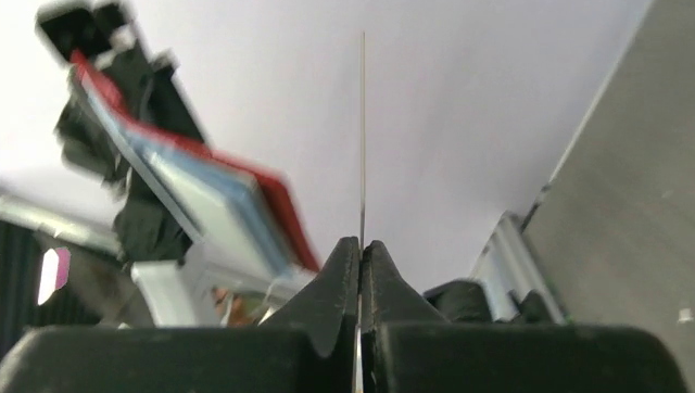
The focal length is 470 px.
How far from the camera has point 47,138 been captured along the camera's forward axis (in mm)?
793

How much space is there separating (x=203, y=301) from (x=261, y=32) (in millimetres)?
405

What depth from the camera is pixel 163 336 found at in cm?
3.5

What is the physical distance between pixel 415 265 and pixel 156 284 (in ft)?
1.61

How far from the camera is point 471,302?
0.49 m

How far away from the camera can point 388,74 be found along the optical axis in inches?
27.98

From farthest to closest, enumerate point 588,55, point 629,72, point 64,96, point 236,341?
point 64,96 > point 588,55 > point 629,72 > point 236,341

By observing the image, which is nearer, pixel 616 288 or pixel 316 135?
pixel 616 288

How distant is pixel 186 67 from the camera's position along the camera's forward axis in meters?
0.73

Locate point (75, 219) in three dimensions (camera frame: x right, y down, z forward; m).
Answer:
(-0.482, 0.041, 0.851)

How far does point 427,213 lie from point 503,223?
0.418ft

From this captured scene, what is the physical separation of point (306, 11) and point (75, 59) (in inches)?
15.36

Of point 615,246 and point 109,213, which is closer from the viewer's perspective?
point 615,246

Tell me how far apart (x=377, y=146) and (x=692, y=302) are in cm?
48.9

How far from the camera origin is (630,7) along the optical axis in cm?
64.3

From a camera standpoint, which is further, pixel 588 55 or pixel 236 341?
pixel 588 55

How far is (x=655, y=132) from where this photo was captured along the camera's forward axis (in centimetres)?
47.2

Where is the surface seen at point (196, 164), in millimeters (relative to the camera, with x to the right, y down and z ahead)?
(-65, -14, 205)

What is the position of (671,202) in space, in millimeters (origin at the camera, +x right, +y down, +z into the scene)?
(299, 6, 416)

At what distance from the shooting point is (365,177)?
0.77 meters

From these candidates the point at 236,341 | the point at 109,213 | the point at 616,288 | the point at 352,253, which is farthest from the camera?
the point at 109,213

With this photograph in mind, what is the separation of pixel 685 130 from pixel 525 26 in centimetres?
30.9

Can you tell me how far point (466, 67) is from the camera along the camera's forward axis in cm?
69.8
